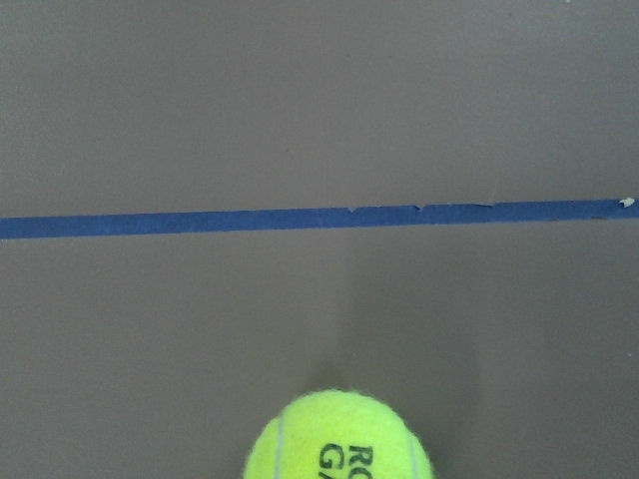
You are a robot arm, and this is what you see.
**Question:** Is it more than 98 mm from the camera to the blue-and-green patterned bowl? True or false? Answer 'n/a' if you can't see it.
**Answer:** n/a

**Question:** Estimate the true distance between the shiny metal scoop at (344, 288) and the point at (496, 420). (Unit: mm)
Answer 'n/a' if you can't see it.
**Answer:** n/a

**Question:** how much further back is the point at (77, 94) compared to the tennis ball at (338, 444)
(Unit: mm)
Answer 'n/a' if you can't see it.
**Answer:** 76 mm

**Question:** Depth of the point at (372, 387) from the viewer in mm?
**Answer:** 213 mm

